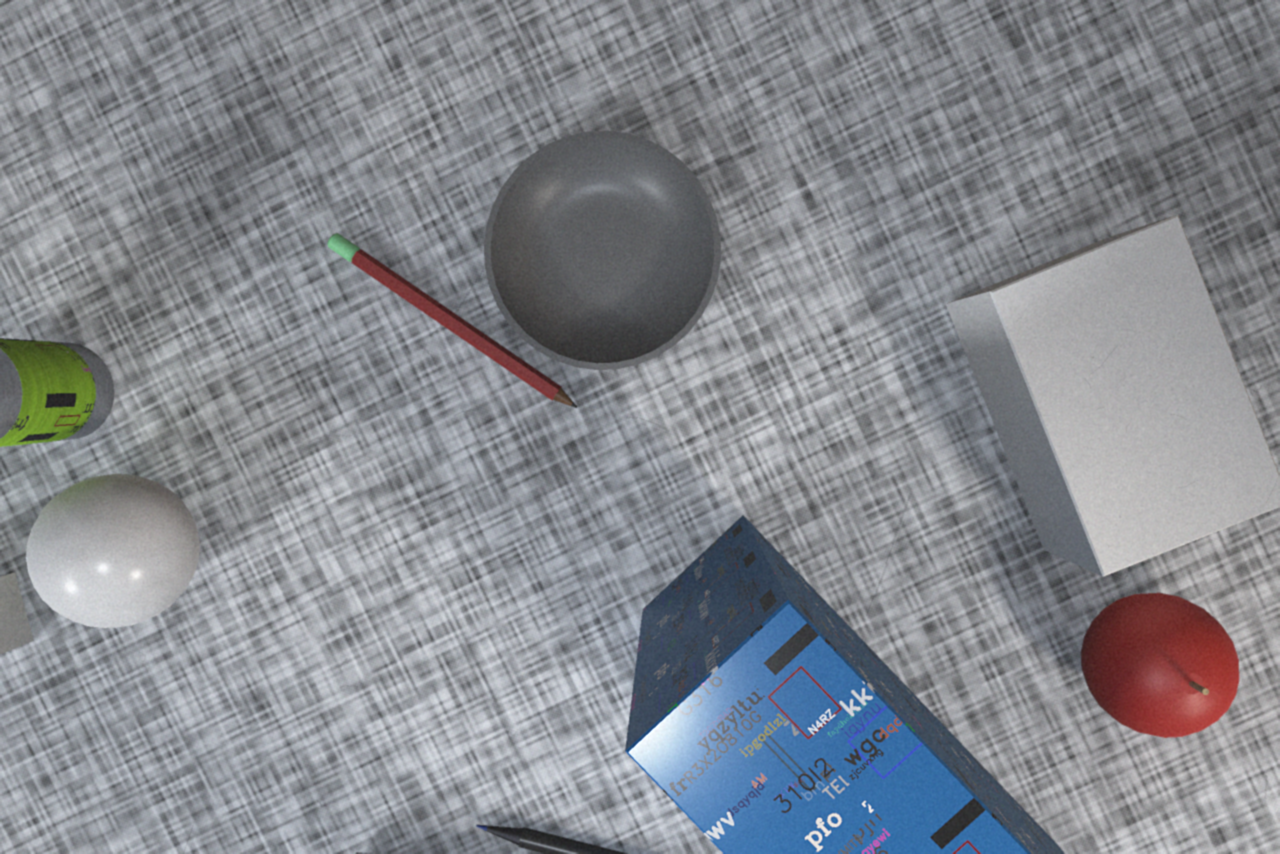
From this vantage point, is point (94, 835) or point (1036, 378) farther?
point (94, 835)

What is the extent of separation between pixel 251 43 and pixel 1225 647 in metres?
0.497

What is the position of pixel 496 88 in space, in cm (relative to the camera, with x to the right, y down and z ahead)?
(-6.5, -15.4, 44.9)

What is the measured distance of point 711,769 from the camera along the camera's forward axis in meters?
0.281

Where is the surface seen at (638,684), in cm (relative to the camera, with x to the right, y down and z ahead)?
(-0.1, 8.8, 33.8)

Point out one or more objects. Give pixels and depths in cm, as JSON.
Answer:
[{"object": "ball", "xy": [113, 550], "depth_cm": 40.1}, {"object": "box", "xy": [1118, 399], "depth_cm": 38.5}]

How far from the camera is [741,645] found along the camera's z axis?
27.9 cm

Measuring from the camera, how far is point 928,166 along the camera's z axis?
1.460 ft

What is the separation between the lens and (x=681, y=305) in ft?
1.440

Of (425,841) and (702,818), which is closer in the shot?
(702,818)

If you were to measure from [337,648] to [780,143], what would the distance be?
0.311m

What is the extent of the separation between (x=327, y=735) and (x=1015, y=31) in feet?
1.485

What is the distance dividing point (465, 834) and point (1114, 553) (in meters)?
0.315

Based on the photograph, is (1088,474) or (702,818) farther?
(1088,474)

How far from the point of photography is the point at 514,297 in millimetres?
439

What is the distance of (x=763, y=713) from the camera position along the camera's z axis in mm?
279

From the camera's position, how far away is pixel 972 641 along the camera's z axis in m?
0.454

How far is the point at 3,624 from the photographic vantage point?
17.74 inches
